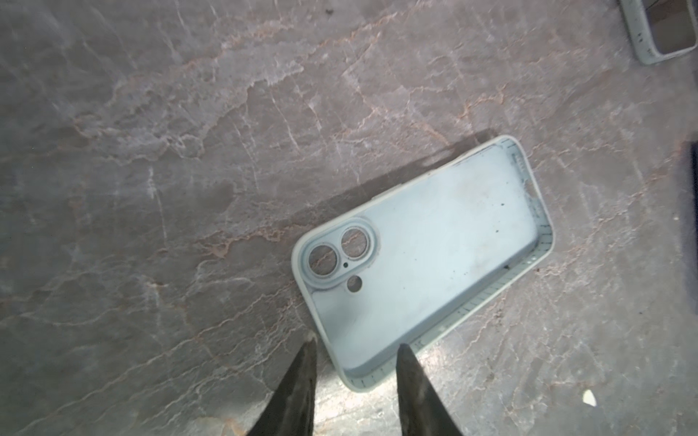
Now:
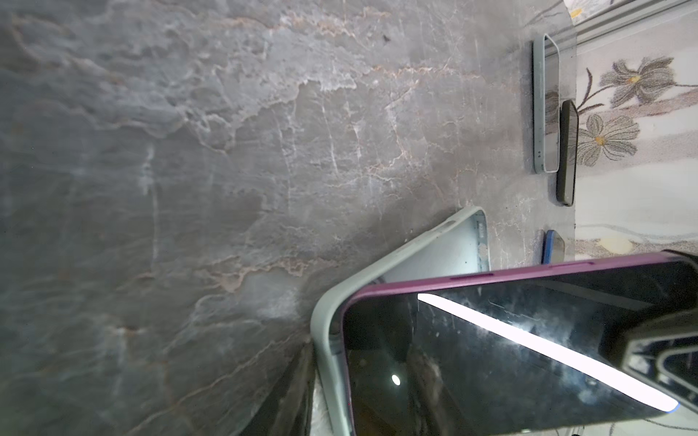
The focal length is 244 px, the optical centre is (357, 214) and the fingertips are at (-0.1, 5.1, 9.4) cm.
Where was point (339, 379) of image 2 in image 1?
[319, 317]
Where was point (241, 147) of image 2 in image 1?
[209, 151]
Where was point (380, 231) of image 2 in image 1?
[360, 191]
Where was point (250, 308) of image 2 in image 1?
[239, 269]
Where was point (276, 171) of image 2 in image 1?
[241, 161]
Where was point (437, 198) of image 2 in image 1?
[436, 144]
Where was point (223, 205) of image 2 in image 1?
[203, 195]
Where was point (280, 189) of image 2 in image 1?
[246, 175]
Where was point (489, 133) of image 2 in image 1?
[517, 46]
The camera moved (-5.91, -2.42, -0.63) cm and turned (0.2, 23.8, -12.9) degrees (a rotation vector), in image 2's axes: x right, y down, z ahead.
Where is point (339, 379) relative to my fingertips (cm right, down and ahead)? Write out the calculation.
Match in image 1: (319, 317)
Lens distortion: small
With the camera's turn undone = (319, 317) rotated by (-0.2, -23.8, 12.9) degrees = (172, 312)
Parallax in x = 172 − 339 = -167 px
Pixels from centre = 172 − 357 = -185 px
Depth = (focal length × move right − pixels from centre × move ahead) / parallax = (244 × (-5.91) − (-185) × (-0.63)) / (-167) = (-1442.04 − 116.55) / (-167) = -1558.59 / (-167) = 9.3 cm
Right of the camera ≈ -0.7 cm
Down from the camera ≈ 5.9 cm
Offset = (right, down, depth) − fingertips = (-0.7, 5.9, 9.3) − (-0.1, 5.1, 9.4) = (-0.6, 0.8, -0.1) cm
Between the fingers? yes
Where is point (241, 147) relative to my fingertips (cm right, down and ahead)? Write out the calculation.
Match in image 1: (209, 151)
Lens distortion: small
With the camera's turn undone = (209, 151) rotated by (-0.2, -23.8, 12.9) degrees = (42, 62)
Parallax in x = 42 − 241 = -199 px
Pixels from centre = 42 − 357 = -315 px
Depth = (focal length × move right − pixels from centre × move ahead) / parallax = (244 × (-5.91) − (-315) × (-0.63)) / (-199) = (-1442.04 − 198.45) / (-199) = -1640.49 / (-199) = 8.2 cm
Right of the camera ≈ -3.9 cm
Down from the camera ≈ -2.1 cm
Offset = (right, down, depth) − fingertips = (-3.9, -2.1, 8.2) − (-0.1, 5.1, 9.4) = (-3.8, -7.2, -1.2) cm
Between the fingers? no
